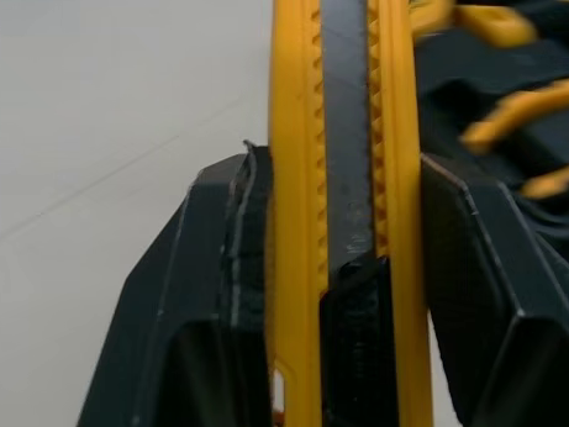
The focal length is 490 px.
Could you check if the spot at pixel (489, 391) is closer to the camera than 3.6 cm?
nope

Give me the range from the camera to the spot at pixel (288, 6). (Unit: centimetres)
9.7

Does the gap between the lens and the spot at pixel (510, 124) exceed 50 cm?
nope

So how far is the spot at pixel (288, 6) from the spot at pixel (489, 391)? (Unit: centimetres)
7.8

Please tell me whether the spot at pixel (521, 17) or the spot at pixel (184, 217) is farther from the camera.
spot at pixel (521, 17)

